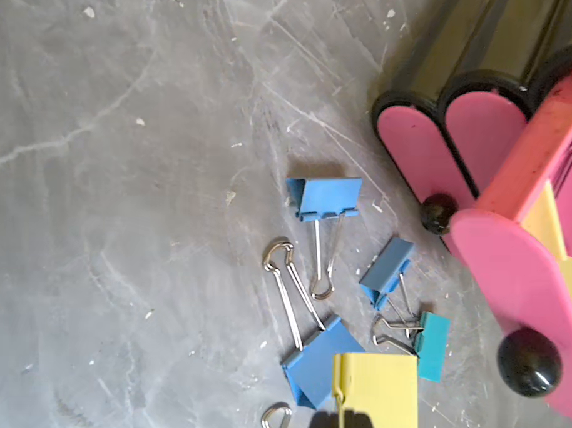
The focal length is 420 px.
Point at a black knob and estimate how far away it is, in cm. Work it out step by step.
Pixel: (527, 355)
Endpoints: (500, 373), (559, 353)
Span in the image = √((559 - 500)² + (373 - 353)²) = 62 px
Actual span ≈ 2.9 cm
Depth = focal length × actual span / span in the image = 420 × 2.9 / 62 = 19.6 cm
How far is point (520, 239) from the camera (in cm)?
16.9
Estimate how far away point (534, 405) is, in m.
0.536
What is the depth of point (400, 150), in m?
0.320
